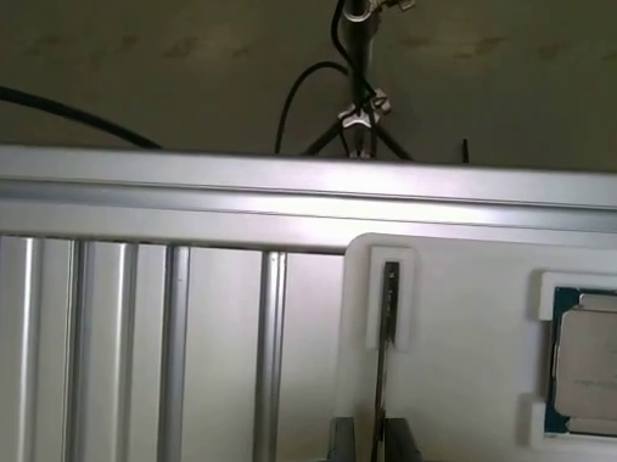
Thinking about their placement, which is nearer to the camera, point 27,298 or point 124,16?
point 27,298

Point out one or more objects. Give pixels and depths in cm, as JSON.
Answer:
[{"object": "ram", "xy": [391, 308], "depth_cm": 16.0}, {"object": "white holder", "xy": [458, 321], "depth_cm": 17.8}]

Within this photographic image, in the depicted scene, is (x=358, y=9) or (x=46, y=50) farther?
(x=46, y=50)

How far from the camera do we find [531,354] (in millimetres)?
174

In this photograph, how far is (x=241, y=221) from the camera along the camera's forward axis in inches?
7.68

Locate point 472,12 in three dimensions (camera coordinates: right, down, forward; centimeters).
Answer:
(36.4, -48.4, 105.9)

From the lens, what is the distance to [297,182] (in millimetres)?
194

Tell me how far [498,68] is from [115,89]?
861mm

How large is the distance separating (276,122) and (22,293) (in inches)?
36.13

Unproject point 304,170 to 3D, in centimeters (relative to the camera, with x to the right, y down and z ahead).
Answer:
(-0.1, -2.4, 19.4)

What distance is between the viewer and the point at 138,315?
0.20 meters

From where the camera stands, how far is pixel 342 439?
0.416ft

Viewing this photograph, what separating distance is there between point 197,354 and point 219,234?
1.97 inches

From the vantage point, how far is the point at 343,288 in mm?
185

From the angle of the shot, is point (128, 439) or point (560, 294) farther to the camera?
point (128, 439)

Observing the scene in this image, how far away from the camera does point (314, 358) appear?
0.623 feet

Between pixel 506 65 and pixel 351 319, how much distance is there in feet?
3.39

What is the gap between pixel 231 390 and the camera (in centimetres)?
19.3
